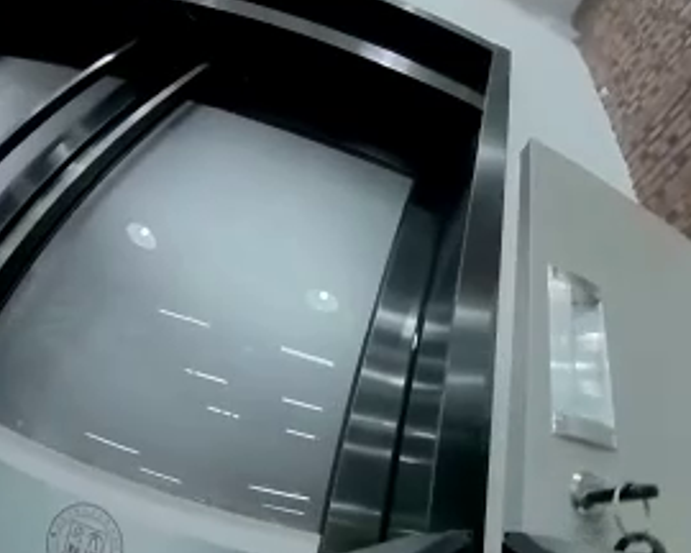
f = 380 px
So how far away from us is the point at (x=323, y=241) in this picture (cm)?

The camera depth at the point at (x=323, y=241) is 92.0 cm.

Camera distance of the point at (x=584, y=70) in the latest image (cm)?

Relative to the camera, the point at (x=584, y=70) in the latest image sits at a depth of 185.0 cm.

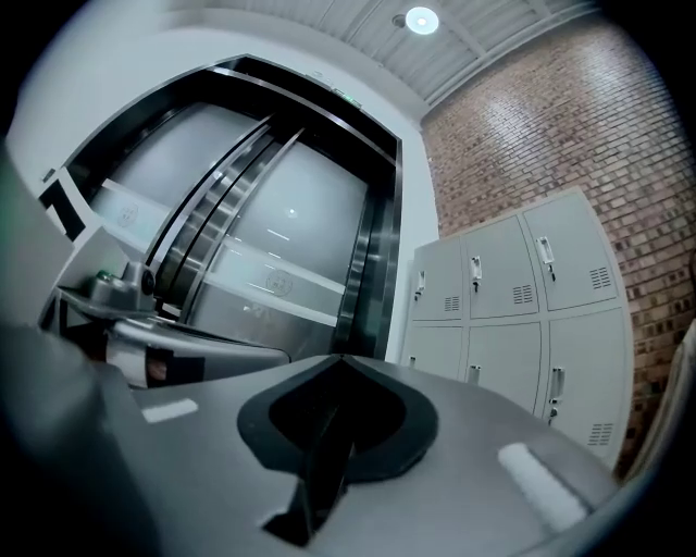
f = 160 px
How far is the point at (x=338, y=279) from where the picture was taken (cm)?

The picture puts the point at (x=338, y=279) at a depth of 94.8 cm.

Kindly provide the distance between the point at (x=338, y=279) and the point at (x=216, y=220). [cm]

The distance of the point at (x=338, y=279) from the point at (x=216, y=220) is about 70.8 cm.

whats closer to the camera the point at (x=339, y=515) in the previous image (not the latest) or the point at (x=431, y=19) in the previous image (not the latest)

The point at (x=339, y=515) in the previous image (not the latest) and the point at (x=431, y=19) in the previous image (not the latest) differ in depth, and the closer of them is the point at (x=339, y=515) in the previous image (not the latest).

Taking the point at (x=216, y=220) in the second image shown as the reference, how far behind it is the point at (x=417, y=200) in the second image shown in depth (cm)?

The distance from the camera to the point at (x=417, y=200) in the second image shown exceeds that to the point at (x=216, y=220) in the second image shown by 63.4 cm.

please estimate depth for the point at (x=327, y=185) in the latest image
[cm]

The point at (x=327, y=185) in the latest image has a depth from the camera of 106.5 cm.

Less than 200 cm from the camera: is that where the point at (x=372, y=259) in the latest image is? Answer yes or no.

Yes

